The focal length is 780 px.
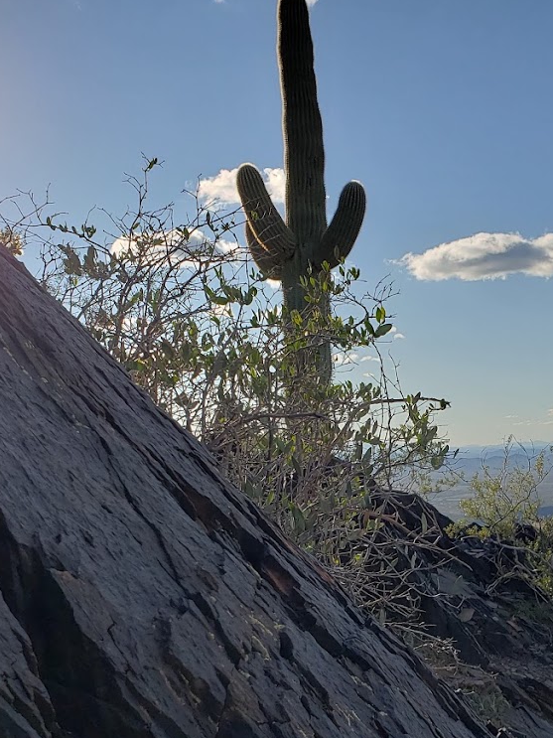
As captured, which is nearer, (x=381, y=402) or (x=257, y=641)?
(x=257, y=641)

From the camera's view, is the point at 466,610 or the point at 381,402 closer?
the point at 381,402

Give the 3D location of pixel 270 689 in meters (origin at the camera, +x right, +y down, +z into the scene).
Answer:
(-0.03, 1.26, 2.93)

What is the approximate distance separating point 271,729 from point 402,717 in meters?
1.16

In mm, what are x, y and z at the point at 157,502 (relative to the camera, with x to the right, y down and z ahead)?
(-537, 610, 3521)

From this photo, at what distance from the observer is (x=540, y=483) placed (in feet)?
45.5

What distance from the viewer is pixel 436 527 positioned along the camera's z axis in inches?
376

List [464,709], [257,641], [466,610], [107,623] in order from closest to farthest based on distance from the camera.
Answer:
[107,623] → [257,641] → [464,709] → [466,610]

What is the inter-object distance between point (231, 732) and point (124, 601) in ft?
1.97

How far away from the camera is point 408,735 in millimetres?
3511

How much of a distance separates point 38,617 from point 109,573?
0.38 metres

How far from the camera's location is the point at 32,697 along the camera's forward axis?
86.6 inches

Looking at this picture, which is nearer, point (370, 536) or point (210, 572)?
point (210, 572)

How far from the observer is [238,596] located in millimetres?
3326

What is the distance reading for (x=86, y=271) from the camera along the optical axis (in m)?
7.17

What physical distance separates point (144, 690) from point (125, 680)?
2.9 inches

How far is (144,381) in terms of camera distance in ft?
23.3

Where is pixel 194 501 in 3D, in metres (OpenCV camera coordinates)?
(-0.41, 0.66, 3.84)

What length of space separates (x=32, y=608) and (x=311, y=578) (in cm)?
215

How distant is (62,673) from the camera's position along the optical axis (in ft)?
7.82

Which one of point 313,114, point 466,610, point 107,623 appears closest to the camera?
point 107,623

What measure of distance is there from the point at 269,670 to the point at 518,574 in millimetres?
10620

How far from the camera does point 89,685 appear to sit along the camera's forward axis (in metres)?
2.39
